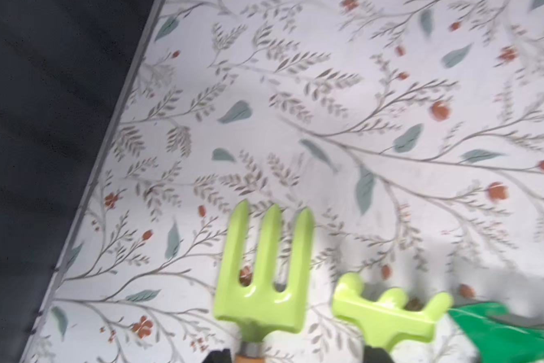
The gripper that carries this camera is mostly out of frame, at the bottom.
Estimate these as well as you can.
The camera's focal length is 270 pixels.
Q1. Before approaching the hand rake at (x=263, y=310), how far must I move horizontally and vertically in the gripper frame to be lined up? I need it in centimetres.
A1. It's 2.3 cm to the left and 6.9 cm down in the gripper's frame.

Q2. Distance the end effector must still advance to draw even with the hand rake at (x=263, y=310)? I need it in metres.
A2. Approx. 0.088 m.

